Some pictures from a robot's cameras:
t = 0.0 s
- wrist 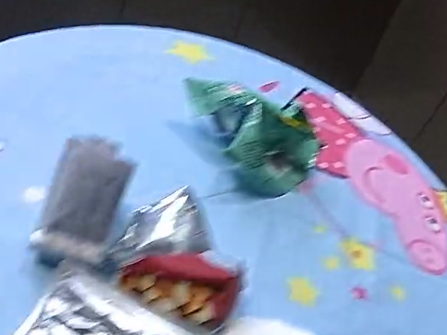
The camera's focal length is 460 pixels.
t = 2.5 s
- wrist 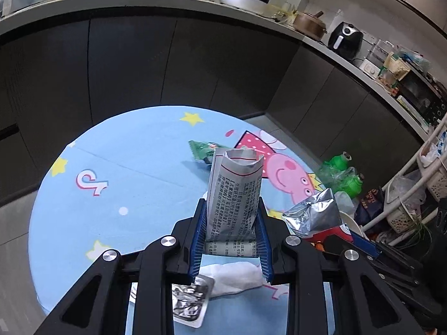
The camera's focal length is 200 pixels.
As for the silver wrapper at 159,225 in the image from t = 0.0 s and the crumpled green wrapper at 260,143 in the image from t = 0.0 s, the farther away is the crumpled green wrapper.
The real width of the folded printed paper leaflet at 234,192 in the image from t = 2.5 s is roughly 29 mm.
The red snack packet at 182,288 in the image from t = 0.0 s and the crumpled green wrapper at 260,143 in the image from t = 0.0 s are 150 mm apart.
